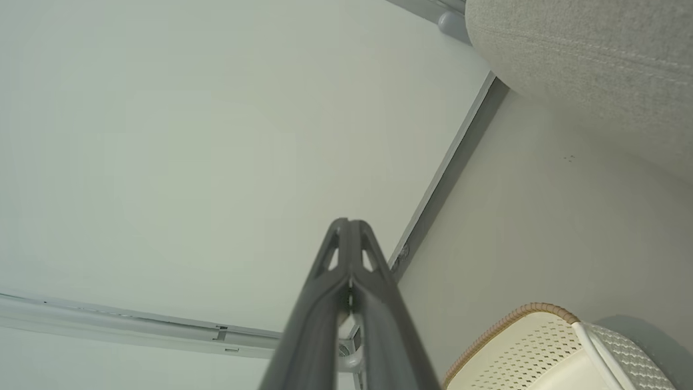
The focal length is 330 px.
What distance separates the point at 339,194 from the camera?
0.820m

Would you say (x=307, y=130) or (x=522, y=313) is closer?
(x=522, y=313)

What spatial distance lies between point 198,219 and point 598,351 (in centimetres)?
79.5

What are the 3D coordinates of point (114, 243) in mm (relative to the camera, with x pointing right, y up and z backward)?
(-593, -124, -805)

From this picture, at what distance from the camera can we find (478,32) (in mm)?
368

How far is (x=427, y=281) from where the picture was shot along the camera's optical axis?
87.4cm

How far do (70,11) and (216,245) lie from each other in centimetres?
57.2

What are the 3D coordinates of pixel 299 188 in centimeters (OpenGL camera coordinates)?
(-11.4, 1.4, -79.9)

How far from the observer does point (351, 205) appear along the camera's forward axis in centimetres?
84.0

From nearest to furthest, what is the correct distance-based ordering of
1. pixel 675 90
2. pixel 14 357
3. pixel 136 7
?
1. pixel 675 90
2. pixel 136 7
3. pixel 14 357

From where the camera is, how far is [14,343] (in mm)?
672

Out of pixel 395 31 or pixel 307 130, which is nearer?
pixel 395 31

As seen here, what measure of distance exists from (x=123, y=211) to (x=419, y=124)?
73.6 centimetres

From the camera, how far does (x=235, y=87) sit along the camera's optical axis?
66.9 centimetres

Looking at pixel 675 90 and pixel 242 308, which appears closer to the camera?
pixel 675 90

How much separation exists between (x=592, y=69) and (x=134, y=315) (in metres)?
1.116

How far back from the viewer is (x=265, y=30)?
0.627 m

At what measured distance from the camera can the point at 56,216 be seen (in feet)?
2.455

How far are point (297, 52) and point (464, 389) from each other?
67.3 centimetres

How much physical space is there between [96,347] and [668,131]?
1.035 metres

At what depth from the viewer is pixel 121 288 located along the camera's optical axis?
2.877 ft

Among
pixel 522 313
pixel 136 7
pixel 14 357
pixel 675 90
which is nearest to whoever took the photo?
pixel 675 90

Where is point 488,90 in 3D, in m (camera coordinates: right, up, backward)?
(0.319, 0.233, -0.739)
